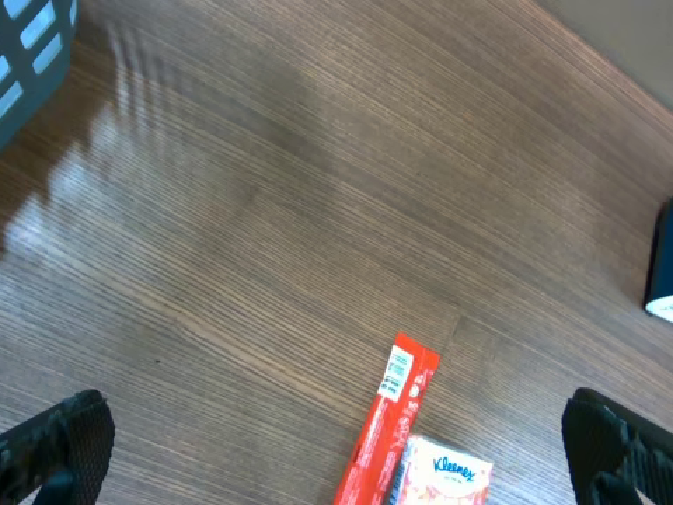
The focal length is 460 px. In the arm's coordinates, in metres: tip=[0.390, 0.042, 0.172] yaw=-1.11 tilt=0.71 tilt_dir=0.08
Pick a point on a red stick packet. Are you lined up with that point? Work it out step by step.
Red stick packet: at (412, 365)
Where the gripper would land if lowered straight down: (242, 367)
Error right in the image ≈ 0.111 m
Error up in the image ≈ 0.001 m
Image right, in the arm's axes = (cos(yaw), sin(yaw)) = (cos(-1.11), sin(-1.11)) = (0.445, -0.896)
Image up, in the arm's axes = (-sin(yaw), cos(yaw)) = (0.896, 0.445)
Move = error right * image right + error up * image up = 0.111 * (0.445, -0.896) + 0.001 * (0.896, 0.445) = (0.050, -0.099) m
Goal = tip + move = (0.390, 0.042) + (0.050, -0.099) = (0.440, -0.057) m
Length of the move = sqrt(0.050^2 + (-0.099)^2) = 0.111 m
Lined up (within 0.02 m)? 0.111 >= 0.02, so no
